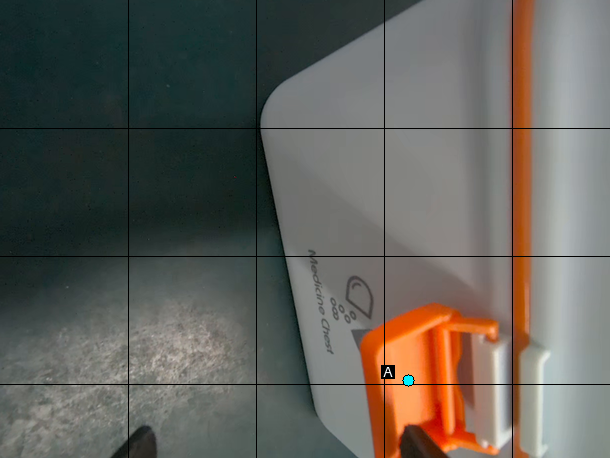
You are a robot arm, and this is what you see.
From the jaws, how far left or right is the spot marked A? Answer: 4.1 centimeters to the right
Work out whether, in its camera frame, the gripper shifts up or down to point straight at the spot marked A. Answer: up
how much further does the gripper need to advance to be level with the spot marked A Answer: about 1.5 centimeters
